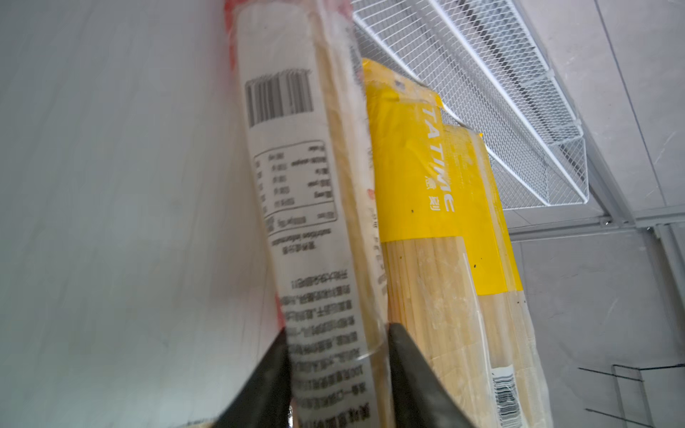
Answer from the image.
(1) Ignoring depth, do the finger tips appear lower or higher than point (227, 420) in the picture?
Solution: higher
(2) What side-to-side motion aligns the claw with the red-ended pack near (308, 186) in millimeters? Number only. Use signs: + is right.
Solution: -10
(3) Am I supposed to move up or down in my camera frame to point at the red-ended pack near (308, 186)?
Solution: up
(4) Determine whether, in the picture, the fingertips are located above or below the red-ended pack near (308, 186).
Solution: below
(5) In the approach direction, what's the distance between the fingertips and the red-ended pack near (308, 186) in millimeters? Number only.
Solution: 10
